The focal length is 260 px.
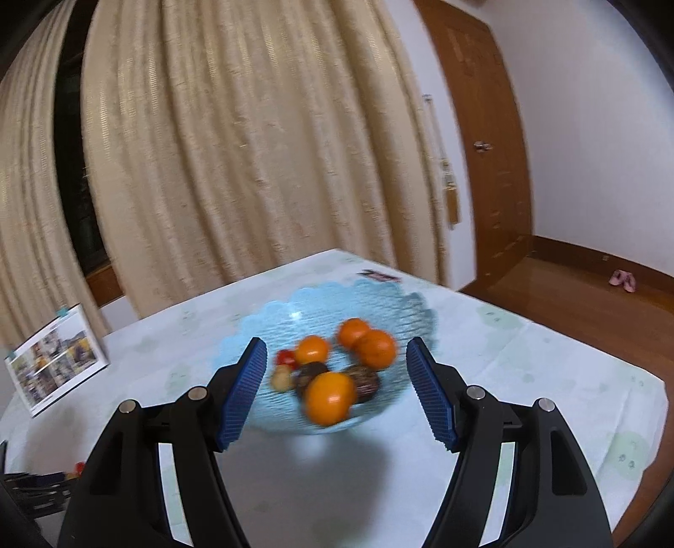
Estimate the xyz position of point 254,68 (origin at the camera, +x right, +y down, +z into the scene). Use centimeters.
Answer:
(-26.6, -69.8, 62.9)

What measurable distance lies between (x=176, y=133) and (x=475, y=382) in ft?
2.992

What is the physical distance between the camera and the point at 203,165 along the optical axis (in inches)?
22.90

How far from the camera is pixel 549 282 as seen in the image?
145.4cm

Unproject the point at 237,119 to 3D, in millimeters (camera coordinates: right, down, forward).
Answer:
(-275, -448, 603)

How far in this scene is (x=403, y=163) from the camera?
84.9 cm

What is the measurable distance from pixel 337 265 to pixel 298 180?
0.424m

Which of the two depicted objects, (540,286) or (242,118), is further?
(540,286)

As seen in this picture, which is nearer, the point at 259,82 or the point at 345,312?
the point at 345,312

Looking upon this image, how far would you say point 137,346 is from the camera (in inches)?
15.97

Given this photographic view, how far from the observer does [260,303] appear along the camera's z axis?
0.464 m

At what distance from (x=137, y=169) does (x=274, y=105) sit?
18.83 inches

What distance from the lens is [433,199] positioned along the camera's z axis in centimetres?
92.5

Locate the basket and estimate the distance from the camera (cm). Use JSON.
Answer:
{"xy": [337, 295], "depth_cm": 32.5}

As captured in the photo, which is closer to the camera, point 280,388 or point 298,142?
point 280,388

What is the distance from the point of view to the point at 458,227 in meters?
1.288

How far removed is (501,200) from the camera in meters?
1.463

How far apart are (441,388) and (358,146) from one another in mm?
861
